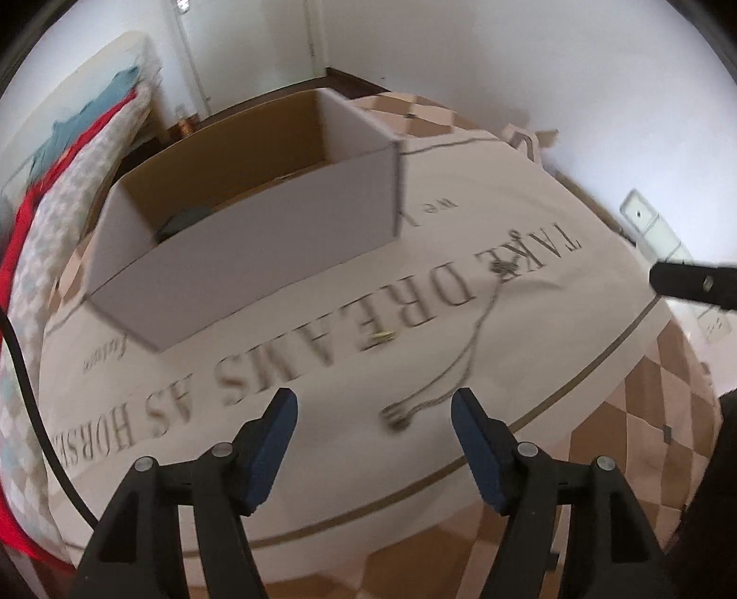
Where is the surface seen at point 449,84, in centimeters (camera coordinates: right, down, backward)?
(30.5, -83.4, -85.4)

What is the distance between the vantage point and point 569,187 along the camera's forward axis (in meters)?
0.607

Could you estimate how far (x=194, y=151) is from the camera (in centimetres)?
16.9

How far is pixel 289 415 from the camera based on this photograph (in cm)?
10.4

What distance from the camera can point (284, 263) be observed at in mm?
151

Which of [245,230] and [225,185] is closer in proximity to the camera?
[245,230]

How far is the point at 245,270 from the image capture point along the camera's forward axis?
13.9cm

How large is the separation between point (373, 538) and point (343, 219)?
0.159 meters

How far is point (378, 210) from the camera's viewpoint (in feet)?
0.504

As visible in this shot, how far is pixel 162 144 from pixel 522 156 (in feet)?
6.917

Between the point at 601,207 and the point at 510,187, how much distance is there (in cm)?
64.5

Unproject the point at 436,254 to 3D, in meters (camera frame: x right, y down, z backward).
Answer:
(0.043, -0.028, -0.178)

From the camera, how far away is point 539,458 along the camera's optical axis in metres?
0.064

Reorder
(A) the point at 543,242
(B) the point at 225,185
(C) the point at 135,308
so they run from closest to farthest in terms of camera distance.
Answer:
(C) the point at 135,308 → (A) the point at 543,242 → (B) the point at 225,185

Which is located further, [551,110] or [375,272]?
[551,110]

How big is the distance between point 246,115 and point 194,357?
173 millimetres

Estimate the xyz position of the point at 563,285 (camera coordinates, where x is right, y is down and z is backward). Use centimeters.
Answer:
(13.1, -1.1, -16.3)

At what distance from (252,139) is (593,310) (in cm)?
27.8

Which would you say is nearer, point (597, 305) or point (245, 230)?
point (245, 230)

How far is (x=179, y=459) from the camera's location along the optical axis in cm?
11.8

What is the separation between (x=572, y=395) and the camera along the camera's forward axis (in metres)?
0.127

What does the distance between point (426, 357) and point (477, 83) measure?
1.041 metres

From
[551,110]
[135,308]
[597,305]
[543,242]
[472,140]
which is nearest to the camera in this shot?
[135,308]
